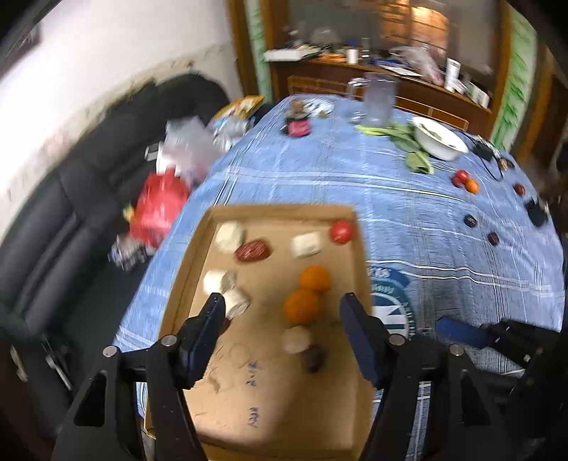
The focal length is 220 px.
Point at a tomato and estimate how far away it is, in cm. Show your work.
Position in the image: (341, 231)
Edges: (329, 230), (353, 234)
Apparent size = √((353 − 329)² + (234 − 230)²) = 24 px
Real size ≈ 3.1 cm
Depth = focal length × real size / apparent size = 220 × 3.1 / 24 = 28.4 cm
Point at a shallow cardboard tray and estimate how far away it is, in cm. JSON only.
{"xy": [199, 255], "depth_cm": 27.1}
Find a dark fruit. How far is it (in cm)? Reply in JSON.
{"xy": [313, 359], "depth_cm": 19.5}
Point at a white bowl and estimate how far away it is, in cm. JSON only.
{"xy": [440, 142], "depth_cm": 33.4}
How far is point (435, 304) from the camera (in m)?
0.22
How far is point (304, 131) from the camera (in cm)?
44.7
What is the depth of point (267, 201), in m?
0.34
